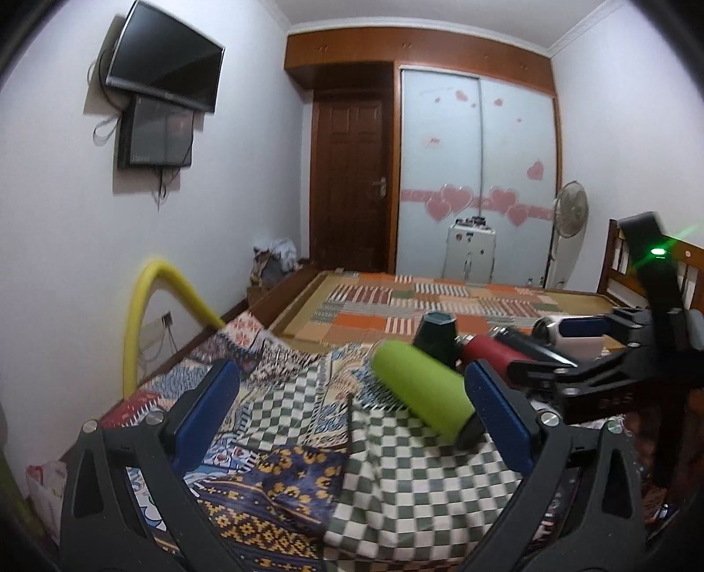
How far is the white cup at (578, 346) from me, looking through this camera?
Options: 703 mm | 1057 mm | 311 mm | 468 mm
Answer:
311 mm
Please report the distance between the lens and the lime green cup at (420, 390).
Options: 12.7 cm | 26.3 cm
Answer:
26.3 cm
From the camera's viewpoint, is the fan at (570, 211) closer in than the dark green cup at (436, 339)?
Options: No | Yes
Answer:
No
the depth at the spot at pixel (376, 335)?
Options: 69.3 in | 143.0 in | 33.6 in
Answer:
33.6 in
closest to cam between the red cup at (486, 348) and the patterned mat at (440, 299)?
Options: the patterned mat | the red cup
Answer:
the red cup
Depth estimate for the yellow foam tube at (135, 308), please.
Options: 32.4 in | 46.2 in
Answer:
32.4 in
